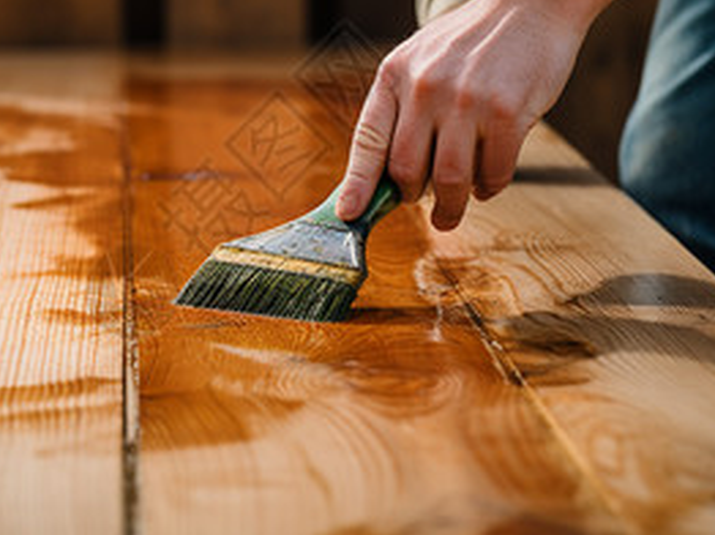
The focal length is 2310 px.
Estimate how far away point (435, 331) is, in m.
1.054
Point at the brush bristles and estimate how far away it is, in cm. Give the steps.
Position in the image: (268, 293)
Edges: (186, 285), (353, 301)
Span in the image = √((353 − 186)² + (301 − 285)²) = 168 px
Real span ≈ 7.8 cm
Depth = focal length × real span / span in the image = 2310 × 7.8 / 168 = 107.2 cm
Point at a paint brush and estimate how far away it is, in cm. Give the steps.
Position in the image: (293, 266)
Edges: (176, 304), (399, 200)
Span in the image = √((399 − 176)² + (304 − 200)²) = 246 px
Real span ≈ 11.5 cm
Depth = focal length × real span / span in the image = 2310 × 11.5 / 246 = 108.0 cm
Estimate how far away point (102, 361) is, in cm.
100.4
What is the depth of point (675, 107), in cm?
141.9
